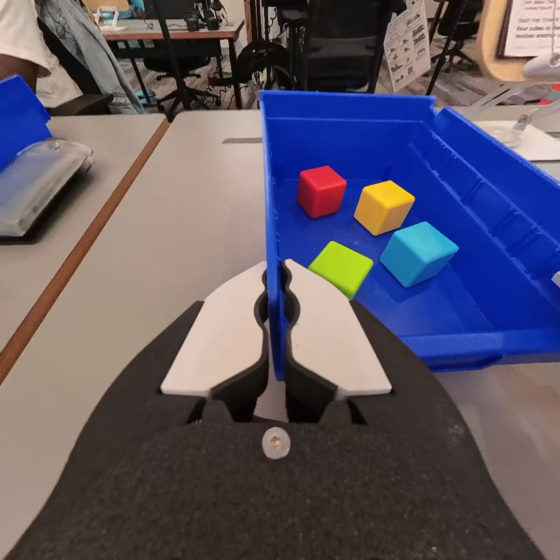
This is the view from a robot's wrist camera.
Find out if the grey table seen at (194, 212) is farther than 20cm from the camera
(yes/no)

Yes.

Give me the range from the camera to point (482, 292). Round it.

21cm.

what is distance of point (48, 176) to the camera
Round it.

33cm.

